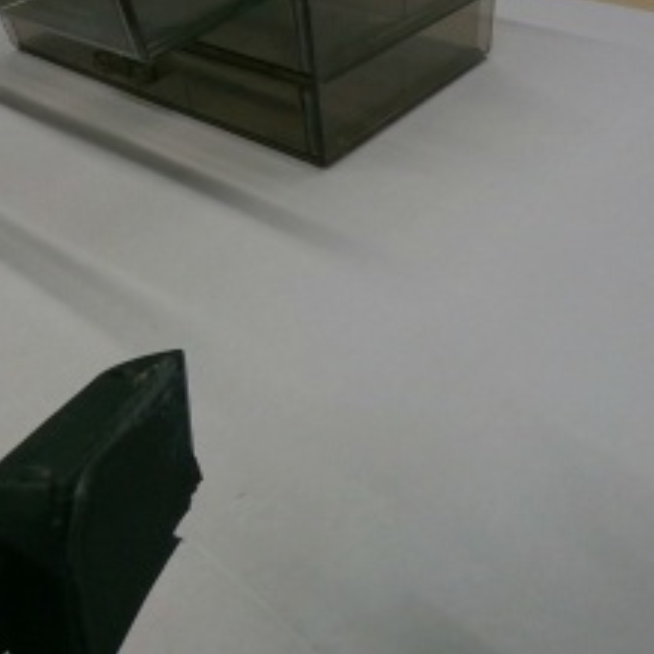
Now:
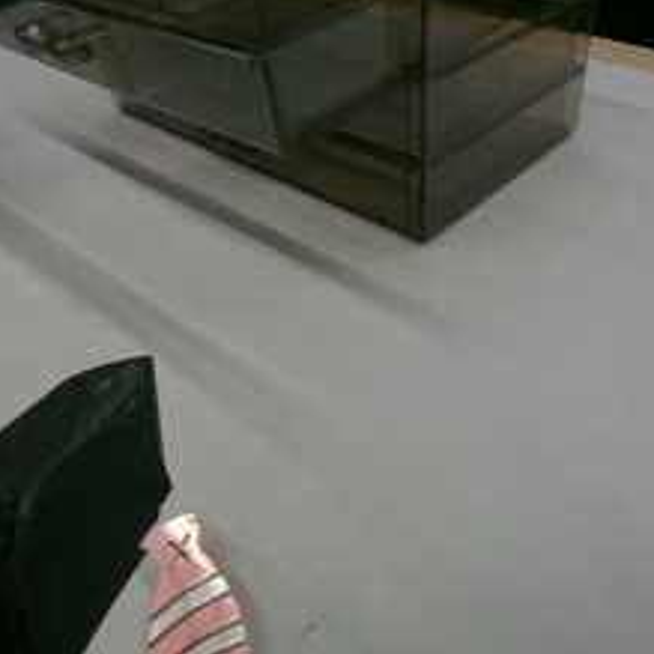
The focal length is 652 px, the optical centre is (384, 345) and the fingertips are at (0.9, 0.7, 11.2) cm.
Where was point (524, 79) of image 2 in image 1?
out of view
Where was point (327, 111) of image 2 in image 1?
[194, 18]
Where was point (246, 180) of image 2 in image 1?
[146, 113]
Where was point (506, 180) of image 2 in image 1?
[415, 104]
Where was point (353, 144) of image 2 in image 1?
[247, 65]
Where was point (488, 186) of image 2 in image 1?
[395, 109]
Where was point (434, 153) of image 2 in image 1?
[326, 69]
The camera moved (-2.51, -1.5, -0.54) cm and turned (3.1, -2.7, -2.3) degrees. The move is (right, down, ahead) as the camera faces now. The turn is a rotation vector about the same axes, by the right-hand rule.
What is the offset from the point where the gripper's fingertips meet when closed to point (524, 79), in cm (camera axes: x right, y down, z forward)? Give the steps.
In image 1: out of view, so can't triangulate
Depth ≈ 27.6 cm
Right of the camera = (x - centre x) × depth / focal length = (524 - 384) × 27.6 / 652 = 5.9 cm
Down from the camera = (y - centre y) × depth / focal length = (79 - 345) × 27.6 / 652 = -11.3 cm
Offset = (right, down, depth) - fingertips = (5.9, -11.3, 27.6) - (0.9, 0.7, 11.2) = (5.0, -12.0, 16.4) cm
Between the fingers? no
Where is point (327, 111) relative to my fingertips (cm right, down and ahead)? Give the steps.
In image 1: (194, 18)
Lens distortion: small
Without the rotation = (194, 18) rotated by (-3.1, 2.7, 2.3) degrees = (243, 58)
Disparity in x = 243 - 327 = -84 px
Pixels from centre = 243 - 384 = -141 px
Depth = (focal length × move right - pixels from centre × move ahead) / disparity = (652 × (-2.51) - (-141) × (-0.54)) / (-84) = (-1636.52 - 76.14) / (-84) = -1712.66 / (-84) = 20.4 cm
Right of the camera = (x - centre x) × depth / focal length = (327 - 384) × 20.4 / 652 = -1.8 cm
Down from the camera = (y - centre y) × depth / focal length = (111 - 345) × 20.4 / 652 = -7.3 cm
Offset = (right, down, depth) - fingertips = (-1.8, -7.3, 20.4) - (0.9, 0.7, 11.2) = (-2.7, -8.0, 9.2) cm
Between the fingers? no
